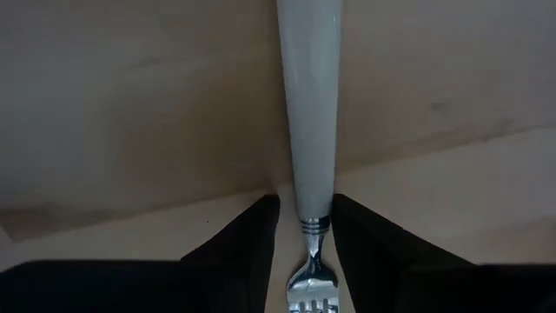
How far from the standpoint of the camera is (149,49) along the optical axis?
0.077 m

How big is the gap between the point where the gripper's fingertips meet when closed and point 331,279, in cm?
3.2

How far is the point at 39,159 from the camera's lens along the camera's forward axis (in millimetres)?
86

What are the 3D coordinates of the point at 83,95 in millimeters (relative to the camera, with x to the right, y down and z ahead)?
(-56, -18, 80)

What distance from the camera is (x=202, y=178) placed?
0.093m

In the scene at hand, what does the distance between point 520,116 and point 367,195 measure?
0.058 metres

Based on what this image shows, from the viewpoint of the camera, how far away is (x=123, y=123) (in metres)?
0.084

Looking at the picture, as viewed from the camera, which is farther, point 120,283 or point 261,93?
point 261,93

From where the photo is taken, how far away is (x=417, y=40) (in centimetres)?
8.3

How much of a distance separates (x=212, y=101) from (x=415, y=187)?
3.02 inches

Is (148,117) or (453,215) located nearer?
(148,117)

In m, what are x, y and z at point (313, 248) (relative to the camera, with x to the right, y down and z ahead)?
(0.013, 0.033, 0.106)

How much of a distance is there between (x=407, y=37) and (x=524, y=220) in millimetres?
90

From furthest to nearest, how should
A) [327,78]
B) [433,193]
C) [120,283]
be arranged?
1. [433,193]
2. [327,78]
3. [120,283]

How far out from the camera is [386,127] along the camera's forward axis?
0.092m

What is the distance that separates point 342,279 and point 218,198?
6.4 cm

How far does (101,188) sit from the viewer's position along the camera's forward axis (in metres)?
0.091

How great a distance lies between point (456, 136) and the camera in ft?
0.313

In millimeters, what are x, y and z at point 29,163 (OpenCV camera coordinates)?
(-77, 1, 86)

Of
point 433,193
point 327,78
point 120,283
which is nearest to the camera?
point 120,283

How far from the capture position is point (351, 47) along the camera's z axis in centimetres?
8.2

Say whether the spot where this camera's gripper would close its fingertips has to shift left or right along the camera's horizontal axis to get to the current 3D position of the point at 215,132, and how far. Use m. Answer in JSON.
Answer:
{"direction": "left", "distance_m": 0.030}

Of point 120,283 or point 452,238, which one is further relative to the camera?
point 452,238

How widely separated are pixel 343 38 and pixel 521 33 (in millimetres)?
55

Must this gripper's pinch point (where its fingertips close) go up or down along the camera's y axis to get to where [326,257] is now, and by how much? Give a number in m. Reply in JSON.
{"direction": "down", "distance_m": 0.020}

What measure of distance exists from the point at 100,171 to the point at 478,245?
0.475 ft

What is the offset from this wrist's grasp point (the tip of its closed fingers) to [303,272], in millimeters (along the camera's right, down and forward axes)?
(-1, 26, 2)
